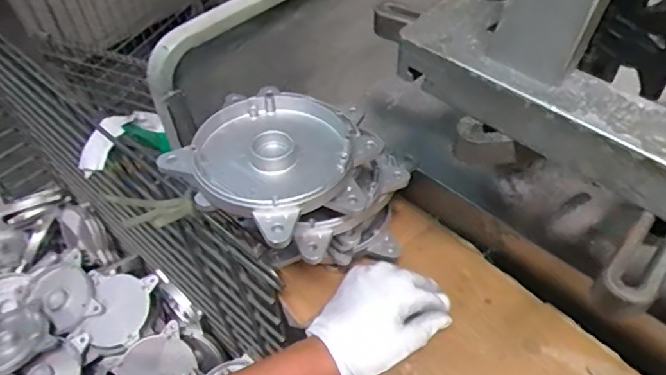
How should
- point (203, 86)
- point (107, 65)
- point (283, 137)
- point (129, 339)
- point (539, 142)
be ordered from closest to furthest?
point (539, 142) < point (283, 137) < point (203, 86) < point (129, 339) < point (107, 65)

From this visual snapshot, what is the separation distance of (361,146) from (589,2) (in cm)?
20.7

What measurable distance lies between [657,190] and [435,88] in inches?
6.58

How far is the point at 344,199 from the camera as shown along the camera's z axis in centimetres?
44.1

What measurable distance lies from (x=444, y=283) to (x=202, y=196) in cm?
28.0

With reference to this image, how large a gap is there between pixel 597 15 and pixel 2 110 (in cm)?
116.3

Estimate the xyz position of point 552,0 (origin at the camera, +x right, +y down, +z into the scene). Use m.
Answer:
(0.139, -0.119, 0.323)

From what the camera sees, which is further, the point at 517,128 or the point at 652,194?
the point at 517,128

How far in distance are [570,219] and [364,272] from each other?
0.23m

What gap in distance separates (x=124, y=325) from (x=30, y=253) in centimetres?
34.2

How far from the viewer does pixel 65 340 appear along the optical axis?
91.9cm

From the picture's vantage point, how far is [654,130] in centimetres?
31.6

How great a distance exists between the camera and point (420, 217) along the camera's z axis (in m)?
0.63

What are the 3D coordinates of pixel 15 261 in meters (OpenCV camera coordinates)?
(-0.678, 0.158, 1.083)

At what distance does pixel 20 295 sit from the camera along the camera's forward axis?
96.6 cm

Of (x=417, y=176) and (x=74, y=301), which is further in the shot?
(x=74, y=301)

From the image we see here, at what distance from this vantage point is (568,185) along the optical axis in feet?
1.89

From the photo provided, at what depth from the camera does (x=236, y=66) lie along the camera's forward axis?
565 mm

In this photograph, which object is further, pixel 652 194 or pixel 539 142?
pixel 539 142

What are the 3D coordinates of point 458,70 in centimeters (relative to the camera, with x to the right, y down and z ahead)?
(9.2, -8.6, 37.3)

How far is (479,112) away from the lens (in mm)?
376

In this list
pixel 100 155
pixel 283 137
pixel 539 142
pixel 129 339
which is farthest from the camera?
pixel 129 339

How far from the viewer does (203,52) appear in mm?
513
